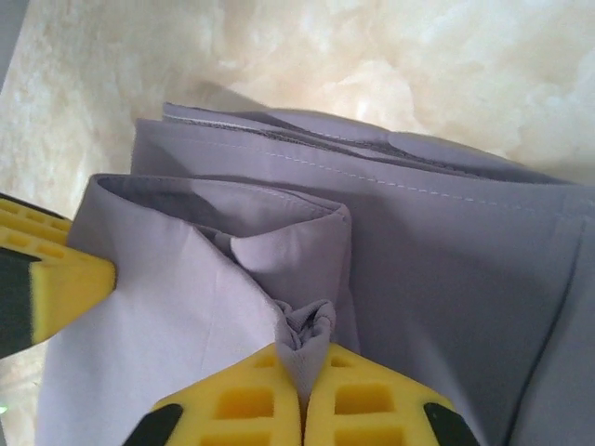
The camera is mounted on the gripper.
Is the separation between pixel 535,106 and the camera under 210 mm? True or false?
True.

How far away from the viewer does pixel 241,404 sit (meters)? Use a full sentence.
In camera coordinates, pixel 241,404 has a depth of 0.07 m.

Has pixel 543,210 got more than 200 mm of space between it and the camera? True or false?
False.

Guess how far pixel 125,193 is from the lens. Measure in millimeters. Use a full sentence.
The distance between the lens and pixel 125,193 is 175 mm.

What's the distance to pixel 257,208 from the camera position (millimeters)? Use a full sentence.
The distance from the camera to pixel 257,208 is 149 mm.

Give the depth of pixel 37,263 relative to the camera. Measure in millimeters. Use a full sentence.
Looking through the camera, pixel 37,263 is about 134 mm away.

